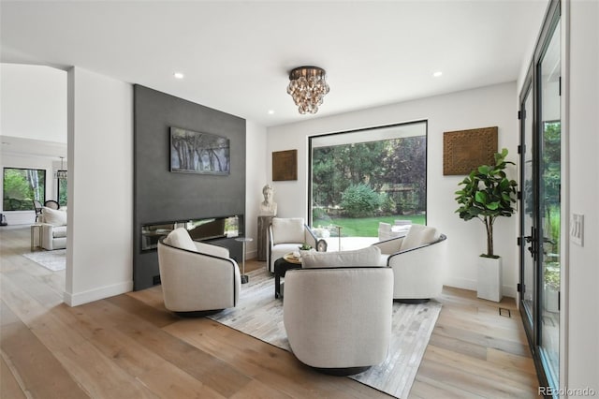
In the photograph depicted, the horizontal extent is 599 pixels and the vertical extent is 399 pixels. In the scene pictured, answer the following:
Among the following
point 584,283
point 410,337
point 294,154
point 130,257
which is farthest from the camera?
point 294,154

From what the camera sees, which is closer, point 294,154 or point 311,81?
point 311,81

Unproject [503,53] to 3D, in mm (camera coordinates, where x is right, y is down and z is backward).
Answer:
(2075, -1483, -2795)

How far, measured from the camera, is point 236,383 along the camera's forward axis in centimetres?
188

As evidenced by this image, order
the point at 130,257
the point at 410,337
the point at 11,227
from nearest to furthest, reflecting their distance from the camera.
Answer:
the point at 410,337, the point at 130,257, the point at 11,227

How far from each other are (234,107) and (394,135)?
2.70m

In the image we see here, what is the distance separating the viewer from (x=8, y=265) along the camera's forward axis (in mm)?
4809

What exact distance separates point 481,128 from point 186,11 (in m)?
3.68

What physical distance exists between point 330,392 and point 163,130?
381 centimetres

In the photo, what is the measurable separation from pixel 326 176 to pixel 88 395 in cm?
433

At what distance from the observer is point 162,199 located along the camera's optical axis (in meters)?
3.96

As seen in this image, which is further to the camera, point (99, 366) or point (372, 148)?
point (372, 148)

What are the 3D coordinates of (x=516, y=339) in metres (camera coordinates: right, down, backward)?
(1.93, 1.24, -2.44)

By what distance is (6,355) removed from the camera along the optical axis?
7.19ft

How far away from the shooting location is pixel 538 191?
215cm

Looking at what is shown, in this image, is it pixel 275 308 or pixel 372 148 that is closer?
pixel 275 308

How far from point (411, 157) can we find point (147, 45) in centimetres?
376

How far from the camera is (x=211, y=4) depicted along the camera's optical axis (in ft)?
6.77

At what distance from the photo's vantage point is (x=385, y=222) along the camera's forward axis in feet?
15.1

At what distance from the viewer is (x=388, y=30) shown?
7.82 ft

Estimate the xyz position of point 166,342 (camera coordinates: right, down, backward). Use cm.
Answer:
(-116, 125, -239)

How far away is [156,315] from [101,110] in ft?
8.32

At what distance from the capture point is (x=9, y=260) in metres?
5.12
